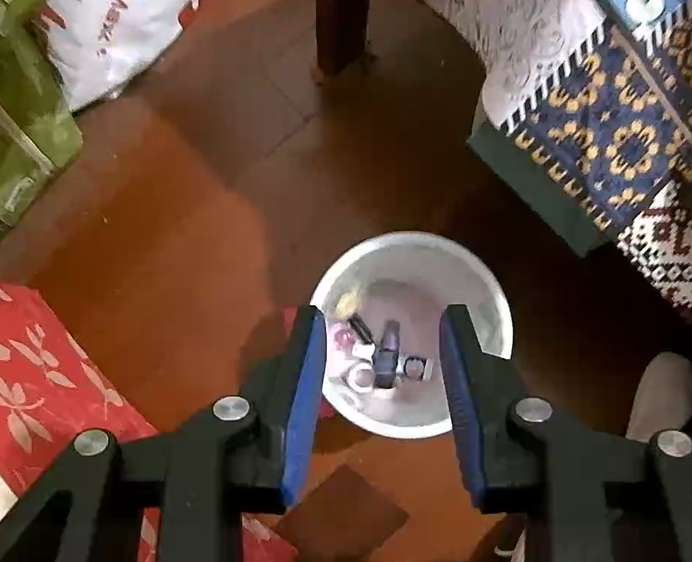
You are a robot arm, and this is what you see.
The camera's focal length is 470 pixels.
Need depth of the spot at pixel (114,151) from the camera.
0.629 meters

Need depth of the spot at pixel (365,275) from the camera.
0.497 meters

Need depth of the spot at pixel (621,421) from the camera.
0.590 meters

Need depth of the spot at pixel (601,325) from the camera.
0.612 meters

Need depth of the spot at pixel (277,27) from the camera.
0.669 meters

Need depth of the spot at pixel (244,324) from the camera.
0.602 meters

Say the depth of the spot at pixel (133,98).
0.643 meters

